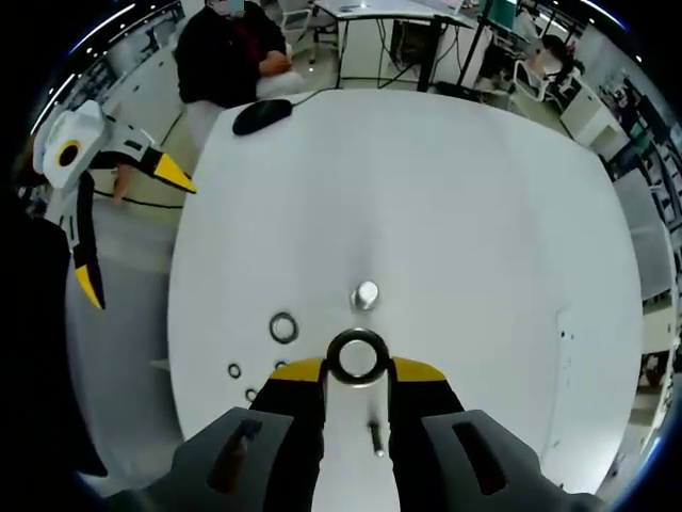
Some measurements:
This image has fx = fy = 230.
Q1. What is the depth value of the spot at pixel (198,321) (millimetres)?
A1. 235 mm

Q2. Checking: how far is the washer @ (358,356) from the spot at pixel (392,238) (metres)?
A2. 0.138 m

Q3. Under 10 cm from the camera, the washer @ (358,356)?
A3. no

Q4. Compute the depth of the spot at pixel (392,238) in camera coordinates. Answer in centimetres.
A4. 26.0 cm

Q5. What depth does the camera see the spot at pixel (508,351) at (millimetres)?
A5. 217 mm

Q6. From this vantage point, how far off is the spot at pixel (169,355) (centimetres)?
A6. 22.0 cm

